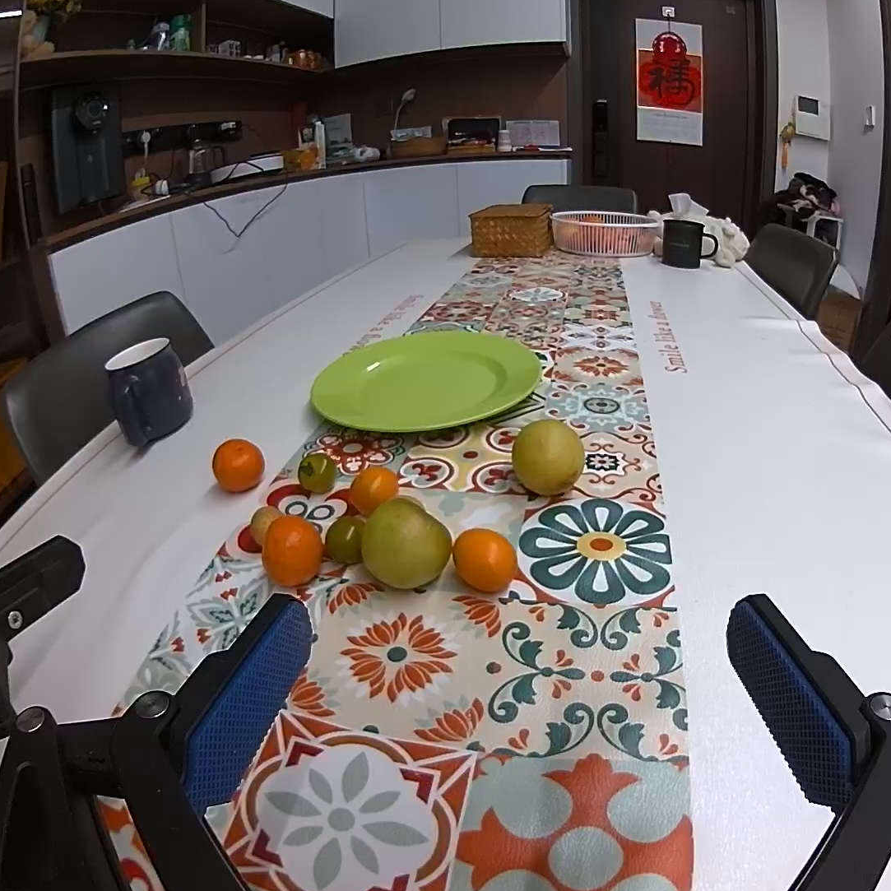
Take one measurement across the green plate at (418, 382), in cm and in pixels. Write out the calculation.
Real size: about 21.7 cm
Opposite edges: (311, 401), (539, 363)
Apparent size = sqrt((539 - 311)^2 + (401 - 363)^2) = 231 px
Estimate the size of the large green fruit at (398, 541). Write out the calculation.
Real size: about 4.7 cm
Opposite edges: (367, 518), (439, 573)
Apparent size = sqrt((439 - 367)^2 + (573 - 518)^2) = 91 px
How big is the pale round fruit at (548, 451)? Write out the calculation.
Real size: about 4.9 cm
Opposite edges: (548, 419), (548, 495)
Apparent size = 495 - 419 = 76 px
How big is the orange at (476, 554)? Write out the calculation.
Real size: about 3.6 cm
Opposite edges: (456, 541), (512, 578)
Apparent size = sqrt((512 - 456)^2 + (578 - 541)^2) = 67 px
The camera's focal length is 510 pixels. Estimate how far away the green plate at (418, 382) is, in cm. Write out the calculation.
Depth = focal length * real size / apparent size = 510 * 21.7 / 231 = 47.9 cm
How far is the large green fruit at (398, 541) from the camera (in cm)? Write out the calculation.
Depth = focal length * real size / apparent size = 510 * 4.7 / 91 = 26.3 cm
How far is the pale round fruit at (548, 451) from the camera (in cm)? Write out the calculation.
Depth = focal length * real size / apparent size = 510 * 4.9 / 76 = 32.9 cm
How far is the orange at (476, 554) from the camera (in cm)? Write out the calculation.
Depth = focal length * real size / apparent size = 510 * 3.6 / 67 = 27.4 cm
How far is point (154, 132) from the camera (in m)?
1.113
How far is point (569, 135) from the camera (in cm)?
198.2
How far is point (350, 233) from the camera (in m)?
1.872
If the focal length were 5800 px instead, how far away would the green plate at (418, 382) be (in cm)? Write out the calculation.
Depth = focal length * real size / apparent size = 5800 * 21.7 / 231 = 544.8 cm
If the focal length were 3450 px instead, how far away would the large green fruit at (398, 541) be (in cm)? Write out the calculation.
Depth = focal length * real size / apparent size = 3450 * 4.7 / 91 = 178.2 cm
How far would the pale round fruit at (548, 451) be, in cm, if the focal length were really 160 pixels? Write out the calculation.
Depth = focal length * real size / apparent size = 160 * 4.9 / 76 = 10.3 cm
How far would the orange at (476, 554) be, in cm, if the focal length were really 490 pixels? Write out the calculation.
Depth = focal length * real size / apparent size = 490 * 3.6 / 67 = 26.3 cm
